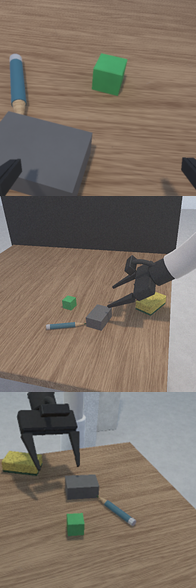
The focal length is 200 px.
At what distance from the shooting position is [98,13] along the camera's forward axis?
41.4cm

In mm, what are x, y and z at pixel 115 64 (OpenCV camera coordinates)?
(21, -39, 235)

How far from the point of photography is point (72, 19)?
38.4cm

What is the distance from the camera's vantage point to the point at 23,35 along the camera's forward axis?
0.329 metres

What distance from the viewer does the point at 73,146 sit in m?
0.152

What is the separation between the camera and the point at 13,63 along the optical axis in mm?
251

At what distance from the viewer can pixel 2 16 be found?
0.372 meters

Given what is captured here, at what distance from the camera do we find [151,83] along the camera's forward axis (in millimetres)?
270

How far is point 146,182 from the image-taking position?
0.562 ft

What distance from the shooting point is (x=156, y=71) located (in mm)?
289

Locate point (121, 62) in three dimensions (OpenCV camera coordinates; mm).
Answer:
(28, -41, 239)

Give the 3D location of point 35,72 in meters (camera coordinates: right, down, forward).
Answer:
(-0.083, -0.034, 0.267)
